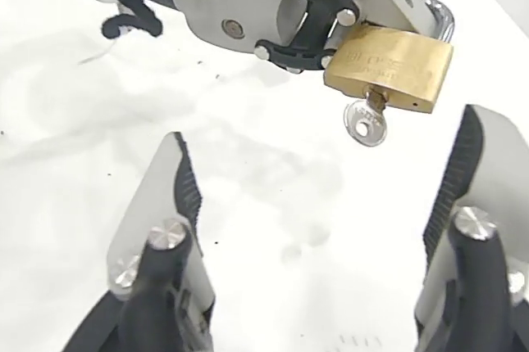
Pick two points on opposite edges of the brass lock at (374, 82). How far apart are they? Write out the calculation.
Actual span ~ 4.8 cm
Edges: (327, 67), (434, 103)
Span in pixels = sqrt((434 - 327)**2 + (103 - 67)**2) = 113 px
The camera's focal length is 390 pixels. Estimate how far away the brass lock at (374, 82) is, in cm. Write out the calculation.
Depth = focal length * actual span / span in pixels = 390 * 4.8 / 113 = 16.6 cm
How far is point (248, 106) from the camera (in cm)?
36.2
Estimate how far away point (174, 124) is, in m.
0.345
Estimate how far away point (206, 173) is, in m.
0.330
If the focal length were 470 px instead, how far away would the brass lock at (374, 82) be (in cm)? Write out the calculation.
Depth = focal length * actual span / span in pixels = 470 * 4.8 / 113 = 20.0 cm
